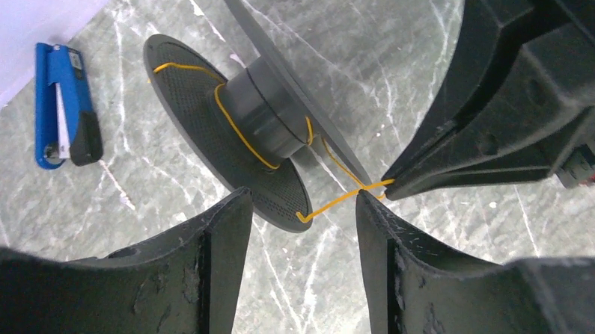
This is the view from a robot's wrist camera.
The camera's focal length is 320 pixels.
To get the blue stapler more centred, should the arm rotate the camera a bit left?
yes
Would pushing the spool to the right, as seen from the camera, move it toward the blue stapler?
no
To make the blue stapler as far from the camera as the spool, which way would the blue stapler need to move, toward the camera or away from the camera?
toward the camera
